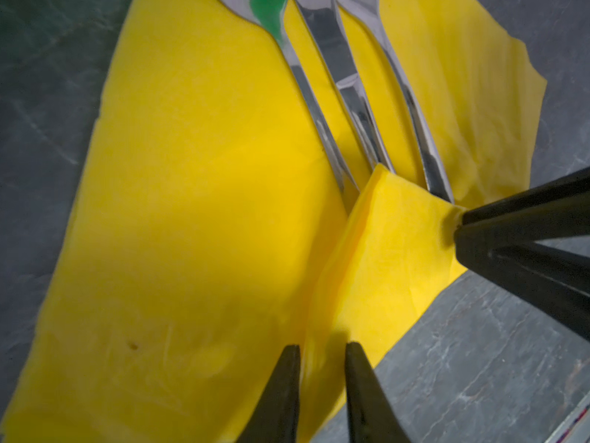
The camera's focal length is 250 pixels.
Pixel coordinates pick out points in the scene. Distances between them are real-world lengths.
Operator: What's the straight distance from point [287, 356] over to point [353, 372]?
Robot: Measured point to point, point [287, 356] and point [353, 372] are 0.9 inches apart.
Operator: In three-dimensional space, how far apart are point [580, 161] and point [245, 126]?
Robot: Point [245, 126] lies at a distance from point [580, 161] of about 8.6 inches.
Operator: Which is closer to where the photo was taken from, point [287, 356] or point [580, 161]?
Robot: Of point [287, 356] and point [580, 161], nearest the camera position is point [287, 356].
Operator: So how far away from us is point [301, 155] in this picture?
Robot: Point [301, 155] lies at roughly 4.0 inches from the camera.
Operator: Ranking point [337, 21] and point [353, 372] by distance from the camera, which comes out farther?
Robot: Between point [337, 21] and point [353, 372], the more distant from the lens is point [337, 21].
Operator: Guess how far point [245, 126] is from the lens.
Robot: The distance from the camera to point [245, 126] is 3.7 inches.
